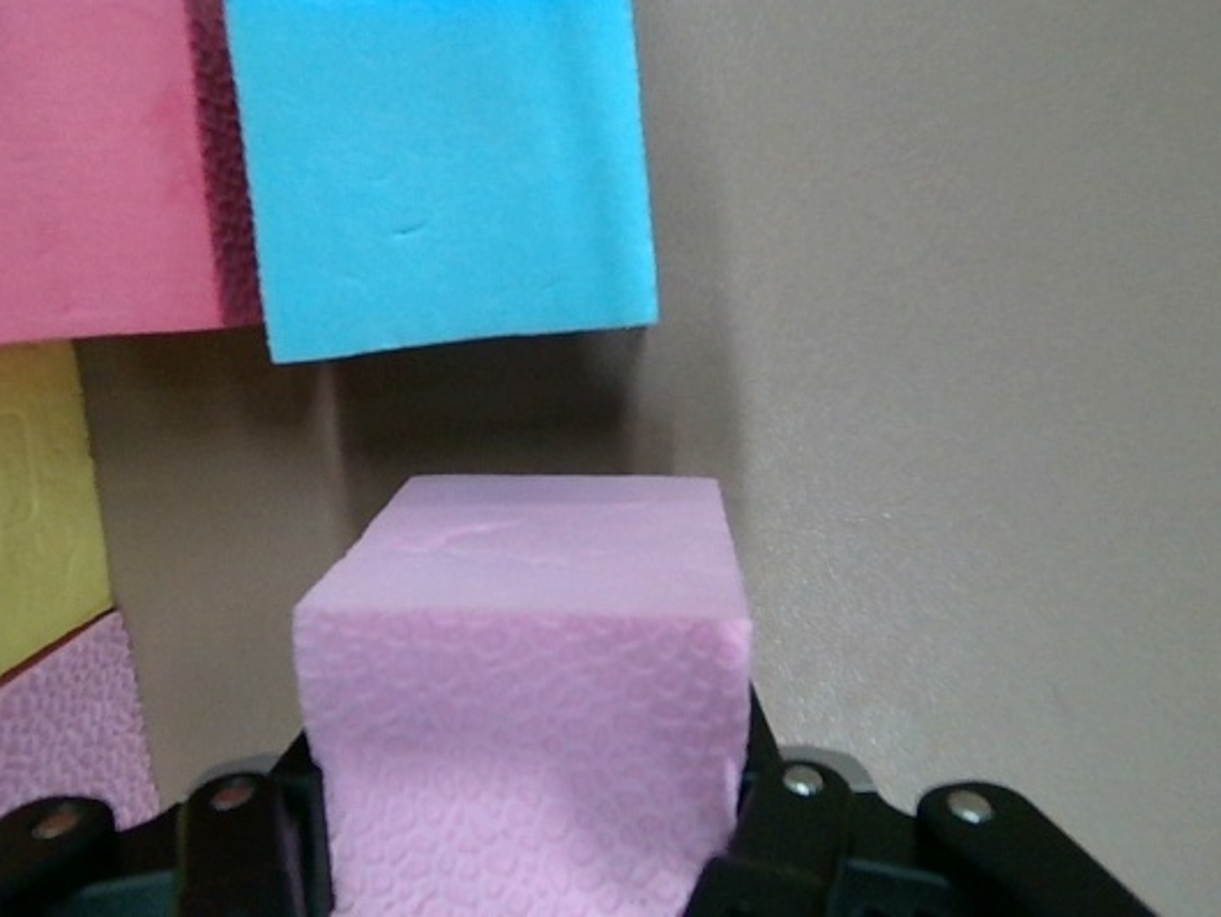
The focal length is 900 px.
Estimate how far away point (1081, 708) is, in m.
0.20
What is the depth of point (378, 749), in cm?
11.3
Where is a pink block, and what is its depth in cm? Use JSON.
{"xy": [528, 699], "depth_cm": 11.1}
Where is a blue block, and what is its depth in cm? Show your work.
Position in the image: (441, 146)
Opposite edges: (247, 171), (641, 127)
Apparent size = √((641 − 247)² + (171 − 127)²) = 396 px
Actual size ≈ 6.0 cm
Depth = focal length × actual size ÷ apparent size = 900 × 6.0 ÷ 396 = 13.6 cm
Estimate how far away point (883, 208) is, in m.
0.19
